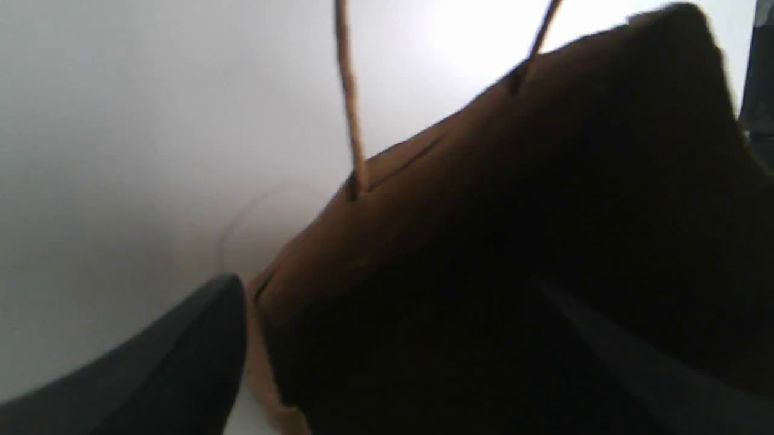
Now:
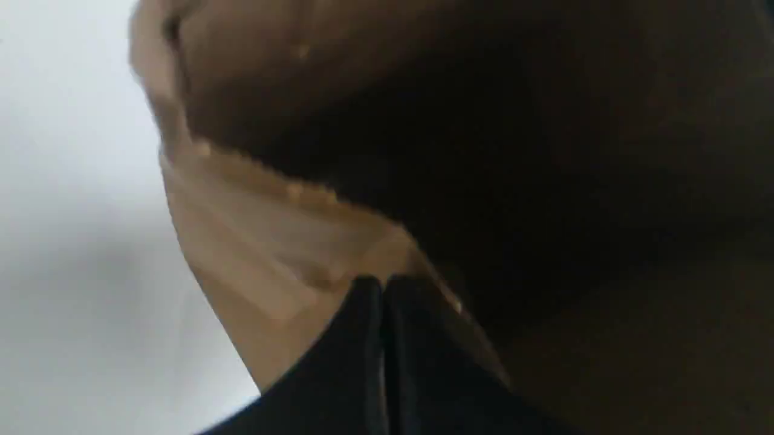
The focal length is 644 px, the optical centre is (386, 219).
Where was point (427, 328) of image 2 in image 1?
on the gripper
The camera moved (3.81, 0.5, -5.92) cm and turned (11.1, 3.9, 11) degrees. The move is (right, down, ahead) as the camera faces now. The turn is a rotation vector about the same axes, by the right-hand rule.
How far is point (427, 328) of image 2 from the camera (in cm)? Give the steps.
Match in image 1: it moves with the camera, so can't triangulate
Estimated depth: about 5.6 cm
